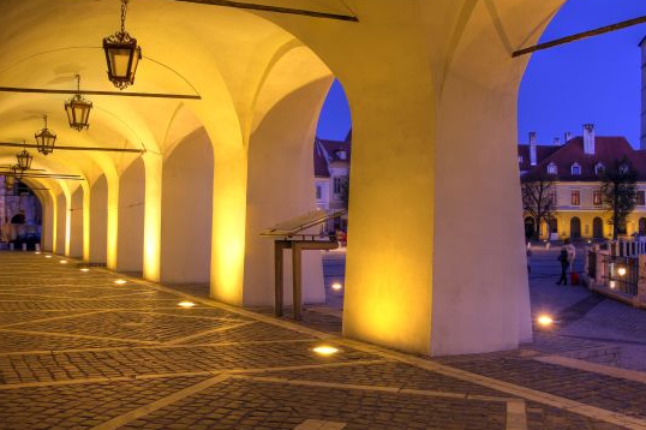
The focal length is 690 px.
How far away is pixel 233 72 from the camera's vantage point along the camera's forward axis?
45.8 feet

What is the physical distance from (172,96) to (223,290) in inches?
170

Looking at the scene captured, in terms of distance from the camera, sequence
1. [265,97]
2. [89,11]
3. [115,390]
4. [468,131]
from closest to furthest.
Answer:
[115,390] → [468,131] → [89,11] → [265,97]

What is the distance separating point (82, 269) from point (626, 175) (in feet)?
174

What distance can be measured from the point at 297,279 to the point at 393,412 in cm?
615

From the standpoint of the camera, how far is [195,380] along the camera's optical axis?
7509 mm

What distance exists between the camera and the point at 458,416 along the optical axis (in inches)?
235

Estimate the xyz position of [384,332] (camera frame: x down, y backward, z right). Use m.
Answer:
(1.62, -9.59, 0.86)

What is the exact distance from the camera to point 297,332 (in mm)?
10933

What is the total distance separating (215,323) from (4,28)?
219 inches

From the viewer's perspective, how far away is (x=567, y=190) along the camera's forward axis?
69936 mm

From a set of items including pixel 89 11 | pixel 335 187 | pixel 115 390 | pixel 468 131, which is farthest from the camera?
pixel 335 187

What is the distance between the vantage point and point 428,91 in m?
8.82

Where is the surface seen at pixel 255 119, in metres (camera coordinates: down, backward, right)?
(-1.95, -14.25, -1.38)

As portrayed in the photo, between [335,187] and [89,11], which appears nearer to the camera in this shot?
[89,11]

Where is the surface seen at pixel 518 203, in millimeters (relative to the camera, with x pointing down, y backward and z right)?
(-162, -9723, 2775)

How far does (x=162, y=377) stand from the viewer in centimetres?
767

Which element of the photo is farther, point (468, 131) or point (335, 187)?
point (335, 187)

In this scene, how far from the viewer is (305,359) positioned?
863 centimetres

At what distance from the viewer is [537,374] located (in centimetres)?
770

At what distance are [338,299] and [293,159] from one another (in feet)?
11.7

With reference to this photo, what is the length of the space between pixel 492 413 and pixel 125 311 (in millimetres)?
9291

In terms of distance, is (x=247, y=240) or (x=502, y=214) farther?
(x=247, y=240)
